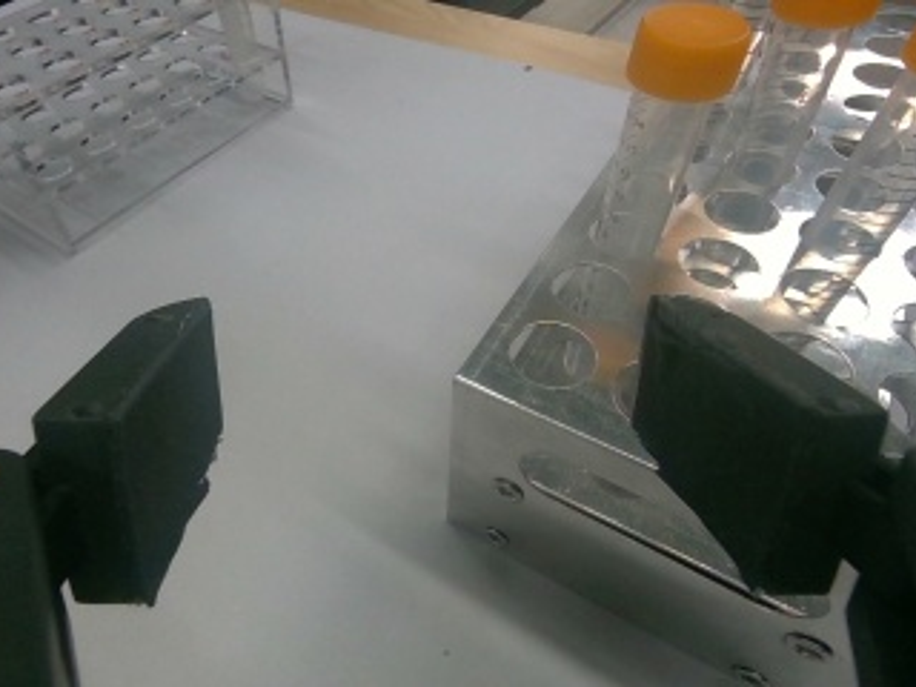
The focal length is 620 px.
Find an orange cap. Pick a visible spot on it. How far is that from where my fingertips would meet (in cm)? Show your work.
Where the fingertips would meet: at (432, 379), depth ≈ 11.2 cm
Orange cap: at (694, 35), depth ≈ 11.8 cm
Ahead = object depth - fingertip depth = 11.8 - 11.2 = 0.6 cm
Right of the fingertips ≈ 5.0 cm
Down from the fingertips ≈ -6.5 cm
Total distance = √(ahead² + right² + down²) = √(0.6² + 5.0² + (-6.5)²) = 8.2 cm
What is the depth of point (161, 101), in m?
0.298
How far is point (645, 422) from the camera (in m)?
0.096
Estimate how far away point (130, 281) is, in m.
0.272
